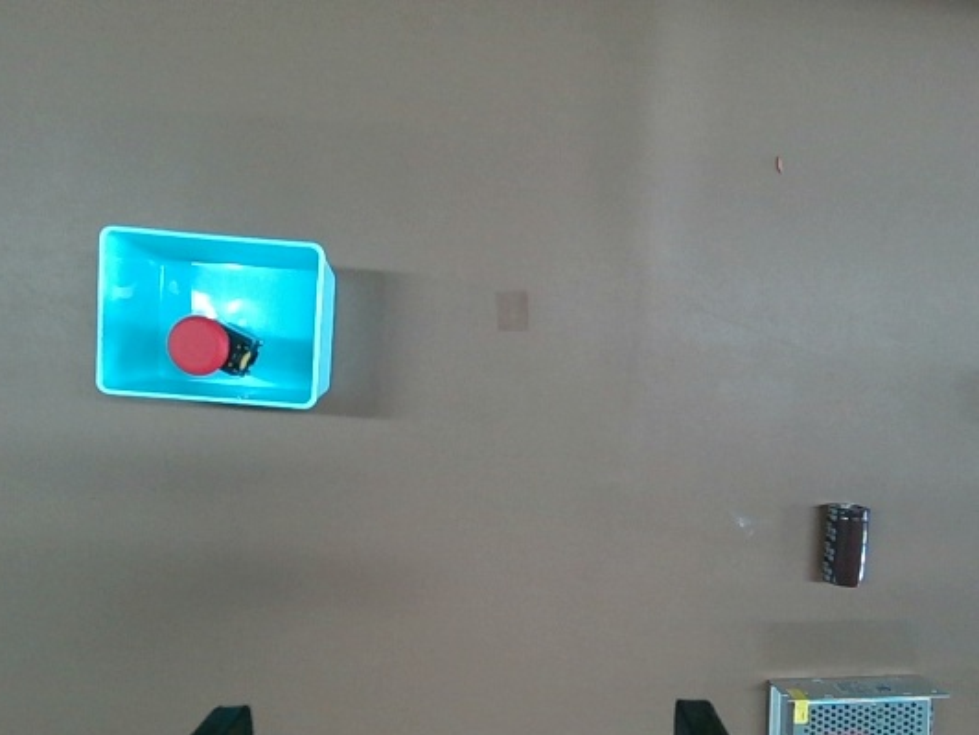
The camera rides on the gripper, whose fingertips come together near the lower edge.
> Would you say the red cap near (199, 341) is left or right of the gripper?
left
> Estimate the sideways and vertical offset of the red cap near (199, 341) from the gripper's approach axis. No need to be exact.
left 0.19 m, up 0.11 m
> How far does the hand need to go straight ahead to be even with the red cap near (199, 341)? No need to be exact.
0.30 m
